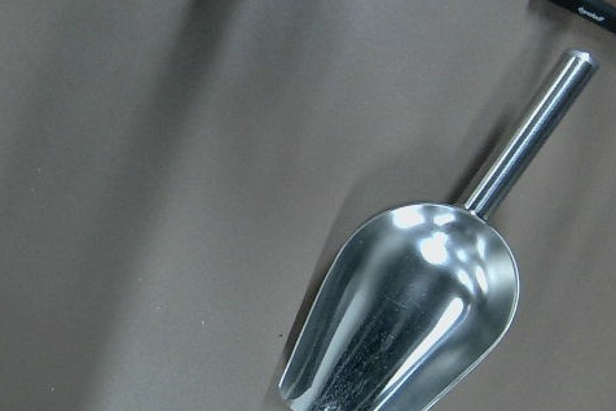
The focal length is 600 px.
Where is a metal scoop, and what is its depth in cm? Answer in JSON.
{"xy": [414, 302], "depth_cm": 32.7}
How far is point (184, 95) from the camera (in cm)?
33.6
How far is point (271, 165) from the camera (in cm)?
34.1
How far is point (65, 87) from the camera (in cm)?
33.2
